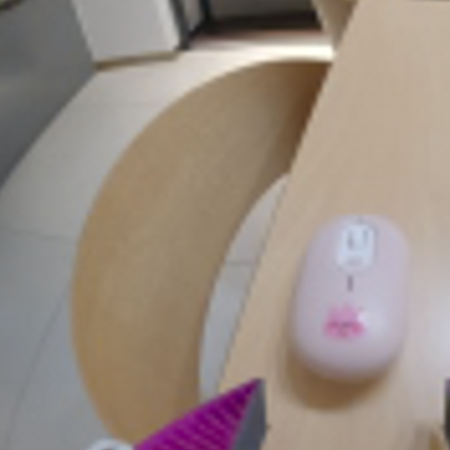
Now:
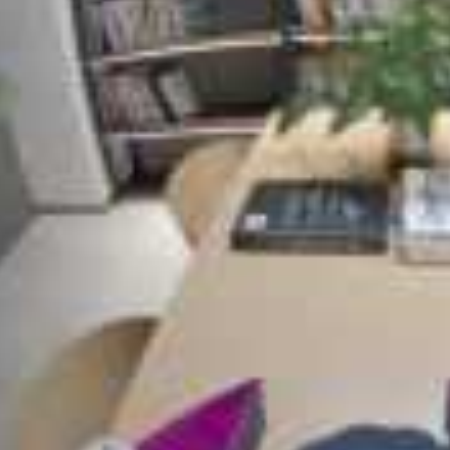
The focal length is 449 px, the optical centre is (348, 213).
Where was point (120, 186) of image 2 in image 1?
[189, 33]
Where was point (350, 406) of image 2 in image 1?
out of view
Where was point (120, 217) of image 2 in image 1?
[188, 63]
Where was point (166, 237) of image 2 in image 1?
hidden
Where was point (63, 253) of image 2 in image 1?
[128, 101]
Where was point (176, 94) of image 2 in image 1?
out of view
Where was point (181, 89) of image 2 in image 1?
out of view
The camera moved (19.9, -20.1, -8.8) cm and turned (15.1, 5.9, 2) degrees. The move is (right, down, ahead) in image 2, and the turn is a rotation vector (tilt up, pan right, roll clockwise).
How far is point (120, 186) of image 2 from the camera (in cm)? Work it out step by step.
Match in image 1: (189, 33)
Lens distortion: too large to triangulate
Depth by eye ≈ 237.6 cm
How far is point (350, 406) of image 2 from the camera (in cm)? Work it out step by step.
Match in image 1: out of view, so can't triangulate
Depth by eye ≈ 46.1 cm
